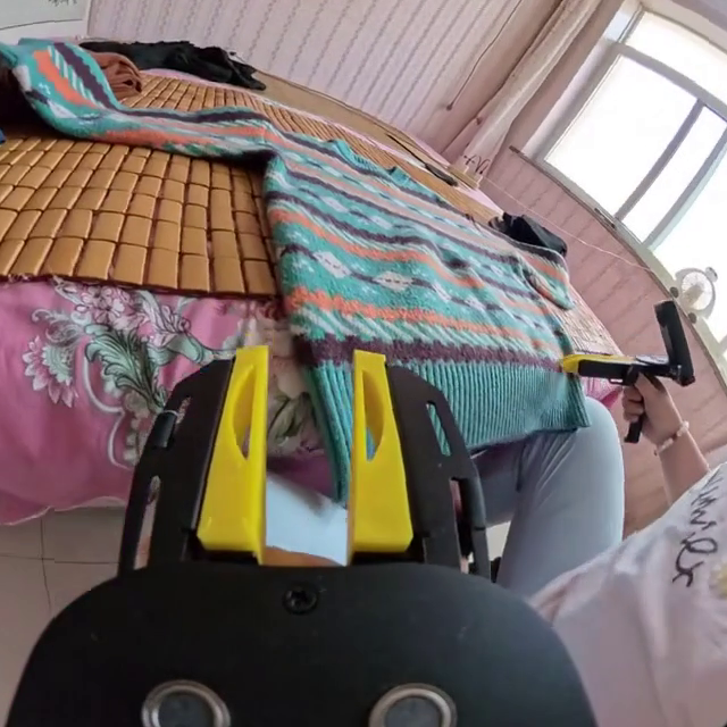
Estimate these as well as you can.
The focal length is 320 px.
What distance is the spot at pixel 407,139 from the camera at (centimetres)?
The estimated depth of the spot at pixel 407,139 from the camera is 175.4 centimetres.
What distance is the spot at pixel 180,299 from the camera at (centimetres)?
The distance between the lens and the spot at pixel 180,299 is 20.1 centimetres.
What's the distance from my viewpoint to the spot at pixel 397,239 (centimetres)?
The distance between the lens and the spot at pixel 397,239 is 37.9 centimetres.
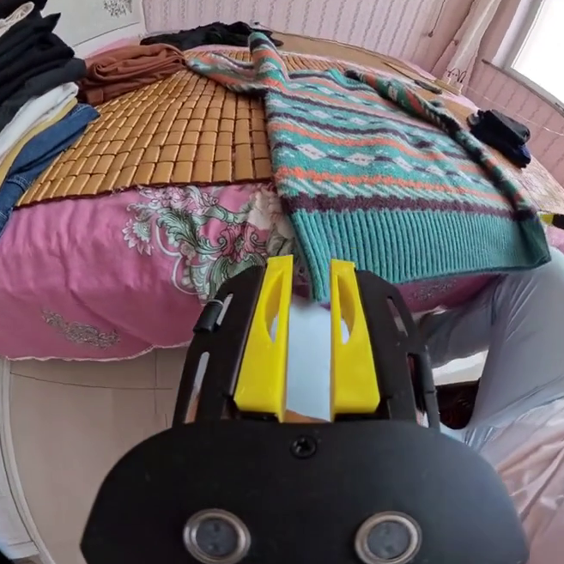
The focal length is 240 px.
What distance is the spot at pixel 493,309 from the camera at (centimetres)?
The estimated depth of the spot at pixel 493,309 from the camera is 41.3 centimetres.
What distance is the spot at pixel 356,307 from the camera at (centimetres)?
The distance between the lens and the spot at pixel 356,307 is 9.0 centimetres.
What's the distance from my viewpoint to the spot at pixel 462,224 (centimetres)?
The distance between the lens and the spot at pixel 462,224 is 26.4 centimetres.
